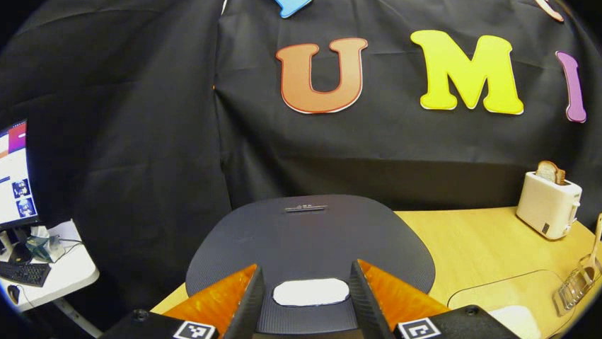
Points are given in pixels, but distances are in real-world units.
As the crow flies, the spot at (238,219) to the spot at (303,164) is 48cm.
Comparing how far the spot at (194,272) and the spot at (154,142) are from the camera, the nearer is the spot at (194,272).
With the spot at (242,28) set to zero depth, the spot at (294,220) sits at -49cm.
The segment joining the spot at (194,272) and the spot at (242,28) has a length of 95cm.
